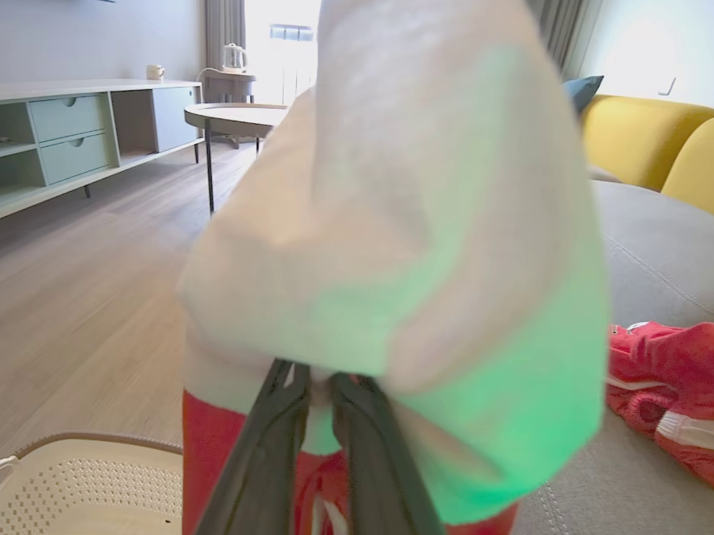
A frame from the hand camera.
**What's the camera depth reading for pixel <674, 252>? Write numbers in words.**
eighty-seven centimetres

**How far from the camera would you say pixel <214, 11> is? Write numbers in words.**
two hundred ninety-two centimetres

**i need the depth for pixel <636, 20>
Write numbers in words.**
two hundred forty-eight centimetres

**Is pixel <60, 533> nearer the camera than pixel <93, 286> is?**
yes

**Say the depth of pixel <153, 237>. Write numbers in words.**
one hundred forty-eight centimetres

